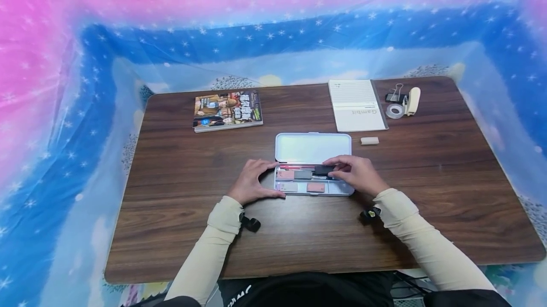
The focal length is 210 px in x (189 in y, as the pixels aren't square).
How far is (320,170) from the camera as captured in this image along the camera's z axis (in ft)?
1.809

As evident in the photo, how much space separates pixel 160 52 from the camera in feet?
1.848

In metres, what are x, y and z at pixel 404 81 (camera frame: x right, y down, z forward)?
(0.429, -0.275, 0.721)

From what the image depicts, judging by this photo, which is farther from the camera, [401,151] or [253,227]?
[401,151]

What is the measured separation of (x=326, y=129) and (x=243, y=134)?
0.810 feet

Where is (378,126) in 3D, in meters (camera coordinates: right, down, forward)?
(0.297, -0.092, 0.626)

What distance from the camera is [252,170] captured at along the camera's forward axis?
20.44 inches

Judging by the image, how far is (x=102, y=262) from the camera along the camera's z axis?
0.476m

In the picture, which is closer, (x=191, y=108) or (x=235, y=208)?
(x=235, y=208)

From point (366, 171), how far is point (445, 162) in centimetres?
29.5

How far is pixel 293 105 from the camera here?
0.670 meters

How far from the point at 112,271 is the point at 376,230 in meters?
0.614

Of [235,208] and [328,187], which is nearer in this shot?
[235,208]

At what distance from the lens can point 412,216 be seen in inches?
16.27

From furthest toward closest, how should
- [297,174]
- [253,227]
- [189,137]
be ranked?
1. [189,137]
2. [297,174]
3. [253,227]

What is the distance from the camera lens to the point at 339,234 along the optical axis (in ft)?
1.660

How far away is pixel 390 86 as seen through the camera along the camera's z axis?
0.701 m

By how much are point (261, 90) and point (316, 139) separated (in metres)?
0.271

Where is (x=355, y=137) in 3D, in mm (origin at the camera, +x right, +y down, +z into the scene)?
(228, -55, 622)

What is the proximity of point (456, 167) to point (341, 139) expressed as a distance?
32.4 cm

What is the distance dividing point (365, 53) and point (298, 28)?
0.222 meters

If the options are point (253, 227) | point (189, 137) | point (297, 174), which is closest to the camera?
point (253, 227)

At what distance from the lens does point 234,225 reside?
1.521ft
